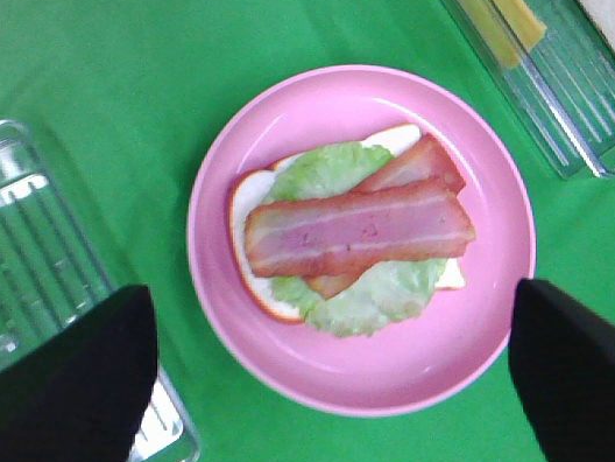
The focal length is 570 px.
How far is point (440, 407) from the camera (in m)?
0.356
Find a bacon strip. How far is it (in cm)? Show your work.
Location: (416, 221)
Edge pixels: (245, 246), (465, 214)
Size in pixels = √((465 - 245)² + (246 - 214)²) = 222 px
Real size ≈ 13.2 cm
Distance = focal length · real size / size in pixels = 570 · 13.2 / 222 = 33.9 cm
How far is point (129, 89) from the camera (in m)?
0.355
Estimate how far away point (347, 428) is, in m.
0.343
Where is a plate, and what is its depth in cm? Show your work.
Location: (418, 361)
Edge pixels: (298, 401), (420, 78)
Size in pixels = √((420 - 298)² + (401 - 78)²) = 345 px
Real size ≈ 20.2 cm
Distance = focal length · real size / size in pixels = 570 · 20.2 / 345 = 33.4 cm
